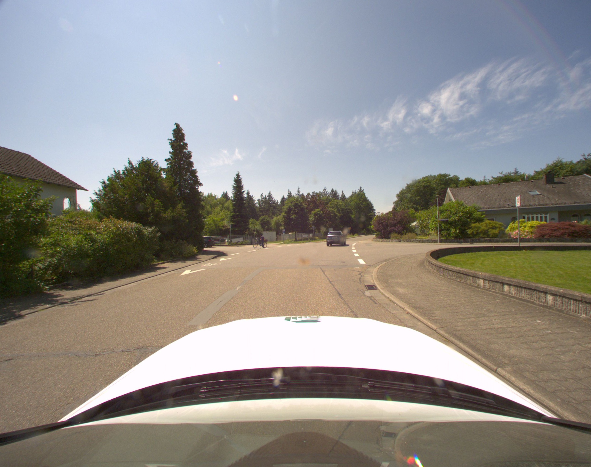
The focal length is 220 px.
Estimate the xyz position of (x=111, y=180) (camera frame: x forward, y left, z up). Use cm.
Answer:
(1481, 1258, 344)

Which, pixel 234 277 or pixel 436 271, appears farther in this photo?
pixel 234 277

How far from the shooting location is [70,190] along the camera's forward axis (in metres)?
17.9

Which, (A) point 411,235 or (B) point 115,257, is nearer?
(B) point 115,257

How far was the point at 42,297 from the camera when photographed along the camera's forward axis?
6.11 meters

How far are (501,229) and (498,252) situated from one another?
13567mm

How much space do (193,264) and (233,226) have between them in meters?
30.7

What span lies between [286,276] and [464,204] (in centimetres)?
2663

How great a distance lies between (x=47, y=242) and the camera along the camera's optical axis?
7.43 meters

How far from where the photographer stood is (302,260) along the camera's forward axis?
12.1m

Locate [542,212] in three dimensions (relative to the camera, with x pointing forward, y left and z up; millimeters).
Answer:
(23825, -26183, 2129)

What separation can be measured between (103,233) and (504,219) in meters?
35.4

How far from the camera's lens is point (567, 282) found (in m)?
5.58

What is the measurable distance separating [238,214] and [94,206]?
25541mm

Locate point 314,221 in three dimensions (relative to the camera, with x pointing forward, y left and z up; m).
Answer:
(50.17, -3.28, 2.35)

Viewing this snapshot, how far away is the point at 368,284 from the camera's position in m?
6.59

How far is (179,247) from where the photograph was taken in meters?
15.2

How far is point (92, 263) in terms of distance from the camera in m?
8.13

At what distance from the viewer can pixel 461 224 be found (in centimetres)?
2417

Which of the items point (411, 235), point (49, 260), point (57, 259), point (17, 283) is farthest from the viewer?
point (411, 235)

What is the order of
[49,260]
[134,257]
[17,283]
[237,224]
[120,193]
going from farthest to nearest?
[237,224] > [120,193] > [134,257] > [49,260] > [17,283]

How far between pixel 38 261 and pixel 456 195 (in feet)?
126

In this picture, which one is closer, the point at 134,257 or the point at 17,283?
the point at 17,283
